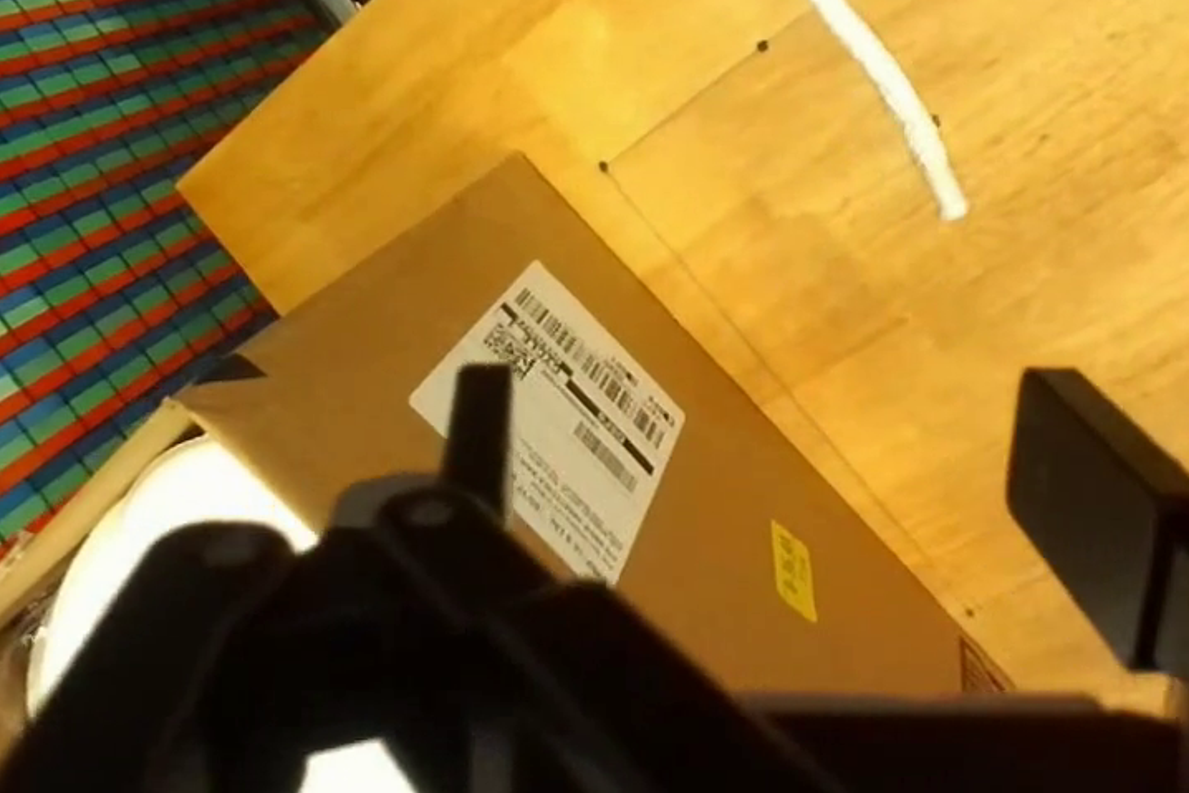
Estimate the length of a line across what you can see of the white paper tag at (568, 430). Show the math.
Real size ≈ 10.2 cm
Opposite edges: (471, 330), (646, 510)
Size in the image = √((646 − 471)² + (510 − 330)²) = 251 px
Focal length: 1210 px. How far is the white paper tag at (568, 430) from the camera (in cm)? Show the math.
Depth = focal length × real size ÷ size in the image = 1210 × 10.2 ÷ 251 = 49.2 cm
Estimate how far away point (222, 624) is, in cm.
10.1
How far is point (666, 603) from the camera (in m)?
0.457
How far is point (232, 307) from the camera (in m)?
1.090
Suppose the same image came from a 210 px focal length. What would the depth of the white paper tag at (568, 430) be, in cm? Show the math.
Depth = focal length × real size ÷ size in the image = 210 × 10.2 ÷ 251 = 8.5 cm
